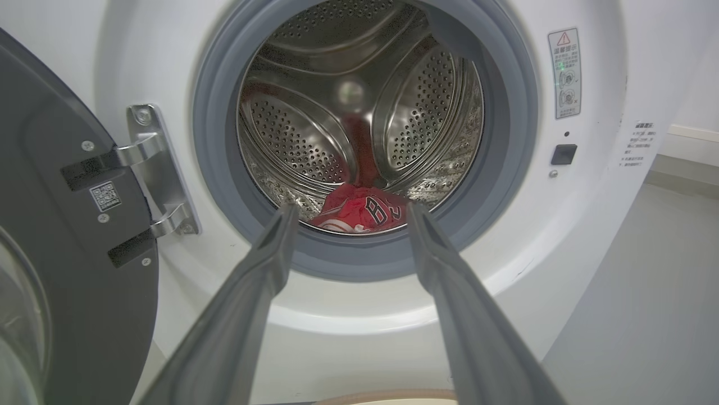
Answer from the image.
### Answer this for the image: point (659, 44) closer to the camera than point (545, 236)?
Yes.

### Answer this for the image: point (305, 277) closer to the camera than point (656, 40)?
No.

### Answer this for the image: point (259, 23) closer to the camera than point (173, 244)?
Yes.

